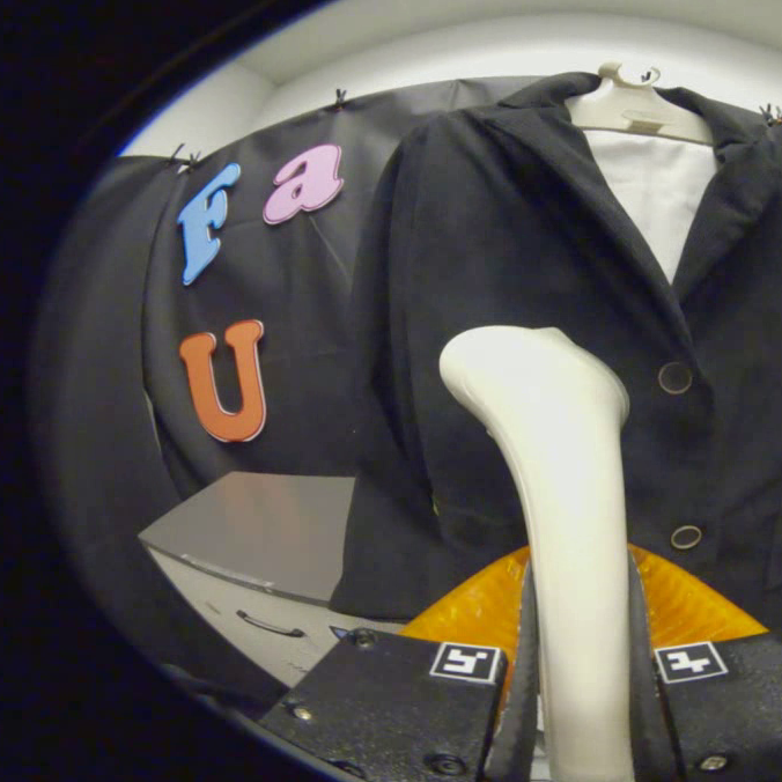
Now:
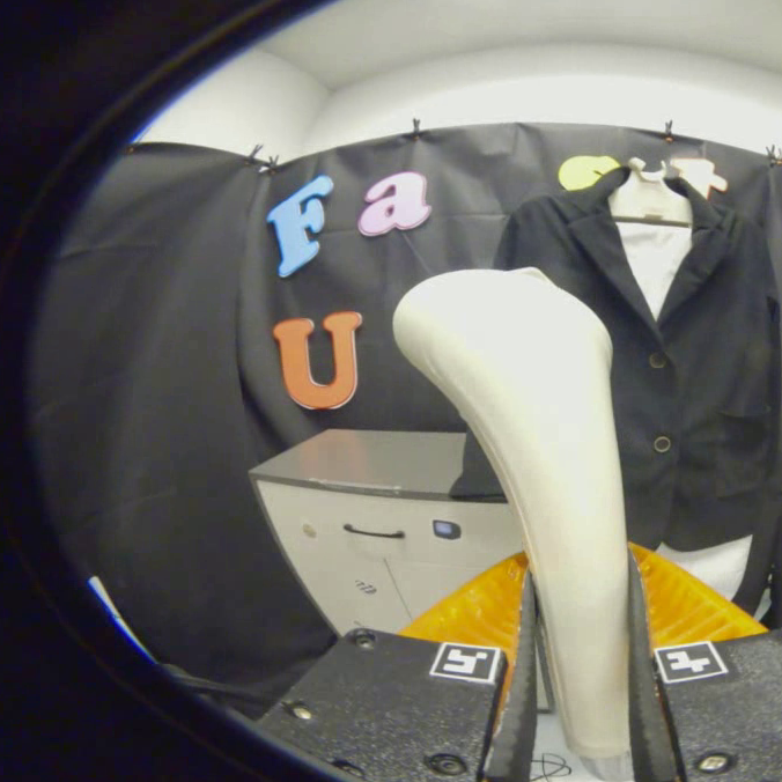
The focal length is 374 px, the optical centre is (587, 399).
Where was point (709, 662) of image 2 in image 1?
on the gripper
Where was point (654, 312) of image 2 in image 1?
[666, 269]
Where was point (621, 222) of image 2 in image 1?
[590, 131]
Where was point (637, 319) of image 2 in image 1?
[636, 278]
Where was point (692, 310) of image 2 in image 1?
[734, 274]
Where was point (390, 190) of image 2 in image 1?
[301, 168]
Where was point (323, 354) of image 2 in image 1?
[228, 375]
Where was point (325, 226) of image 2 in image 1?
[228, 219]
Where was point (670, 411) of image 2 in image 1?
[703, 468]
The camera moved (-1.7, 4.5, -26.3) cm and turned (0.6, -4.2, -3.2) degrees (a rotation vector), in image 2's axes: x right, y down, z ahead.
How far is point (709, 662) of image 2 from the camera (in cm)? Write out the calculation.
In image 1: it moves with the camera, so can't triangulate
Depth: about 6.0 cm
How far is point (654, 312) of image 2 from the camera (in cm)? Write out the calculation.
In image 1: (666, 269)
Lens distortion: too large to triangulate
Depth: about 50.1 cm
